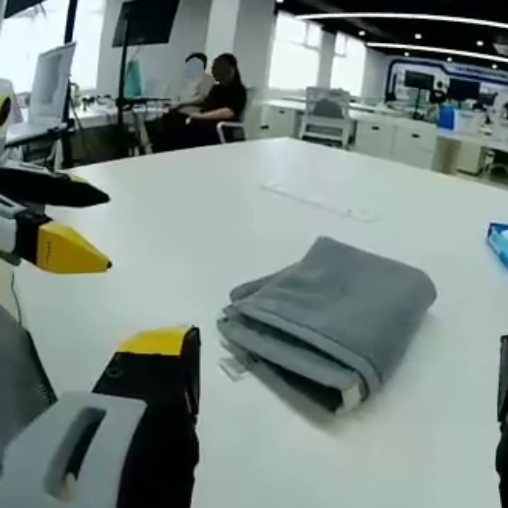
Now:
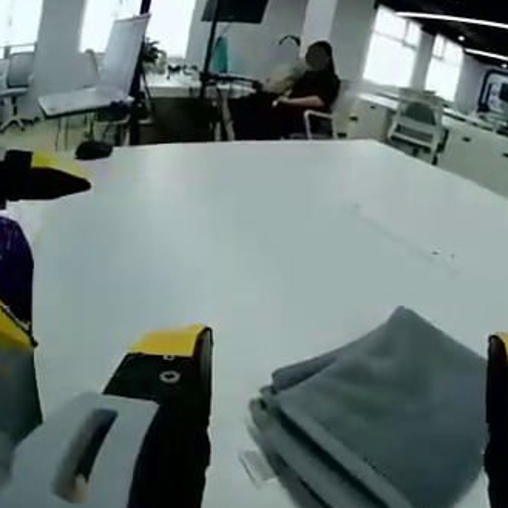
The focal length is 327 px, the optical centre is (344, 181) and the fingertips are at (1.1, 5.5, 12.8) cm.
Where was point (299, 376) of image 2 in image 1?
[251, 290]
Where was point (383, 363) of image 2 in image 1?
[314, 273]
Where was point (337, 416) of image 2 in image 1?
[286, 308]
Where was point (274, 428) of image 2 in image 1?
[238, 329]
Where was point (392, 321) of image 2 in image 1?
[316, 247]
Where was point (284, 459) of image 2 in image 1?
[250, 349]
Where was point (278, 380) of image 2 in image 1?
[235, 296]
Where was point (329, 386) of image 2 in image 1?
[276, 292]
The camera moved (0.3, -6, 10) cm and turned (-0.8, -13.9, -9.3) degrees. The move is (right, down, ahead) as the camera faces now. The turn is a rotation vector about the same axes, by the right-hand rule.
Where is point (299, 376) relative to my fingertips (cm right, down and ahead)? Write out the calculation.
In image 1: (251, 290)
Lens distortion: too large to triangulate
Estimated depth ≈ 22.7 cm
Right of the camera ≈ -3.6 cm
Down from the camera ≈ 15.7 cm
From the fingertips = (right, down, depth) - fingertips = (-3.6, 15.7, 22.7) - (1.1, 5.5, 12.8) = (-4.7, 10.2, 9.9) cm
Would closing now pinch that exact spot? no
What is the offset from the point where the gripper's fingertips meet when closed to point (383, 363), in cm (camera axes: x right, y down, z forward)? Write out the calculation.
In image 1: (314, 273)
Lens distortion: too large to triangulate
Estimated depth ≈ 24.8 cm
Right of the camera ≈ 3.4 cm
Down from the camera ≈ 15.6 cm
From the fingertips = (right, down, depth) - fingertips = (3.4, 15.6, 24.8) - (1.1, 5.5, 12.8) = (2.3, 10.1, 12.0) cm
Would closing now pinch that exact spot? no
